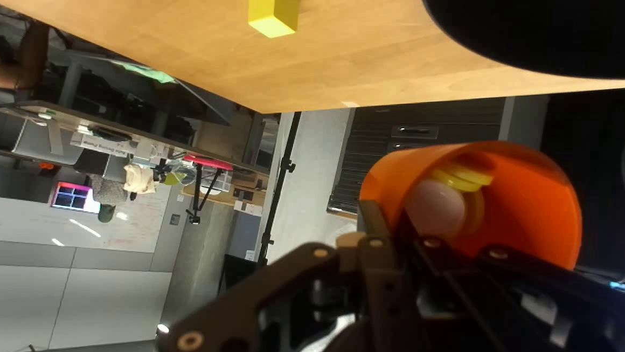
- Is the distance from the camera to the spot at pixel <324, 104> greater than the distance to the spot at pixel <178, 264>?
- No
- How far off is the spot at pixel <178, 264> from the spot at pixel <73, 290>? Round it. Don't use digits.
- Four feet
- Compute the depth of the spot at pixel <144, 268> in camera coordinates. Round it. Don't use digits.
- Fourteen feet
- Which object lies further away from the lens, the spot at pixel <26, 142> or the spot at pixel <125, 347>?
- The spot at pixel <125, 347>
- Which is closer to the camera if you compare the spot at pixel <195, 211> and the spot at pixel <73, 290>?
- The spot at pixel <195, 211>
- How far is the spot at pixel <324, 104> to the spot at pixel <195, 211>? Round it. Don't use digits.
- Seven feet
